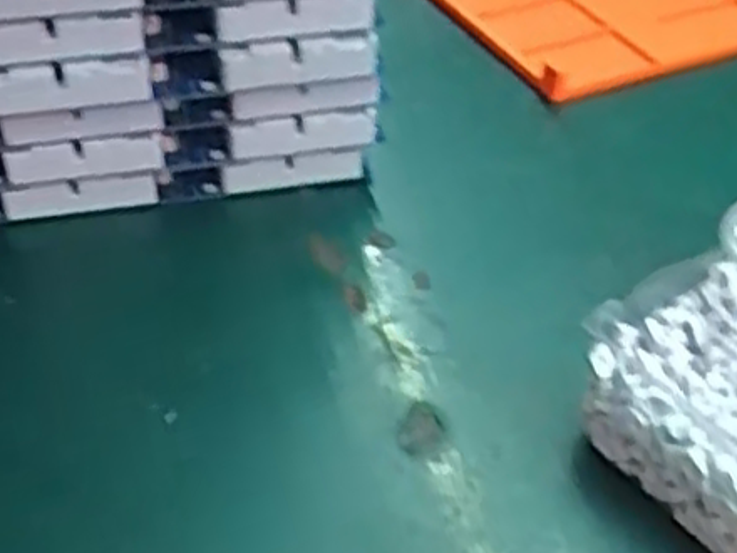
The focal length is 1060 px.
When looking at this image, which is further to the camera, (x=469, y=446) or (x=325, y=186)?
(x=325, y=186)

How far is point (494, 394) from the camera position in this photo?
0.385m

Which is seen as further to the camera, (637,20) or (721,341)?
(637,20)

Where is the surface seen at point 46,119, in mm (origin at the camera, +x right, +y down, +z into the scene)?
(-123, -59, 398)

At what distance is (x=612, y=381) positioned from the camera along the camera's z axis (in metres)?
0.338

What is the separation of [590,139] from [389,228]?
4.78 inches

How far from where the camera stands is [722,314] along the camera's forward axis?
355 millimetres

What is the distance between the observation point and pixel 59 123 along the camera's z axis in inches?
15.77

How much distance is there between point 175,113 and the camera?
0.418 metres

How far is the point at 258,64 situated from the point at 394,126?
7.6 centimetres

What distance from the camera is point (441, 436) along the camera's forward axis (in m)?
0.361

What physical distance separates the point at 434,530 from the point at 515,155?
0.661ft

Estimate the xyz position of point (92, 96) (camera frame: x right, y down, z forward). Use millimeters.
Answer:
(-104, -68, 397)

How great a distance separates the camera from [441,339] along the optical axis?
40.4cm

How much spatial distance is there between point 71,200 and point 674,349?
0.800 feet

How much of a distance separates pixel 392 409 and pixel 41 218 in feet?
0.572

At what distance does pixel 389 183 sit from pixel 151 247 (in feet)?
0.341

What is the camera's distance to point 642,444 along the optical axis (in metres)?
0.337

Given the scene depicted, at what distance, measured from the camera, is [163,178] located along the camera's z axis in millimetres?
438

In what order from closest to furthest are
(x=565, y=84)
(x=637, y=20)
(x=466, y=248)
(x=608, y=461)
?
(x=608, y=461)
(x=466, y=248)
(x=565, y=84)
(x=637, y=20)

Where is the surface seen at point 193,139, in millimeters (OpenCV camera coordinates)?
(-72, -56, 431)

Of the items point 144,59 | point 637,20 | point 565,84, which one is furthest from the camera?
point 637,20
